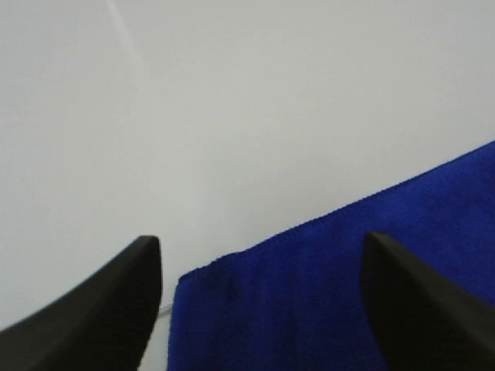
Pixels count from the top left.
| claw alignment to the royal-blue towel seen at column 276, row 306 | 0.01 meters right and 0.06 meters down |
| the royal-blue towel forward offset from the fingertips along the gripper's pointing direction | 0.05 meters |
